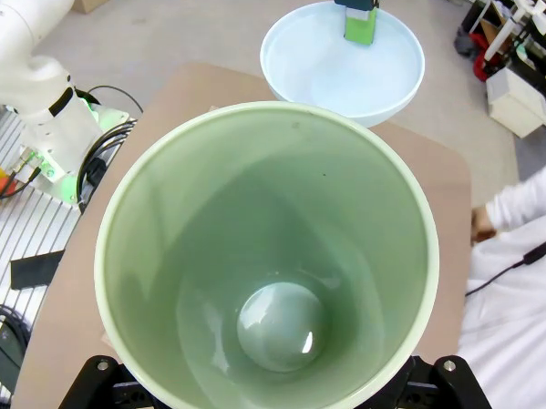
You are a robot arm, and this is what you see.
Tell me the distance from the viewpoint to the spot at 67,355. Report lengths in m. 0.350
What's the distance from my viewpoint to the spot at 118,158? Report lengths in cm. 47.9
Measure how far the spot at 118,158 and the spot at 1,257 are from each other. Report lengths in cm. 36.5
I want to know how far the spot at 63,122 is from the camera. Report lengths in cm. 49.3
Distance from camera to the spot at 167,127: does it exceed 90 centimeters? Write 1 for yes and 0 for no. 0
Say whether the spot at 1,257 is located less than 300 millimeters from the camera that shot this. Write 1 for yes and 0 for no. 0
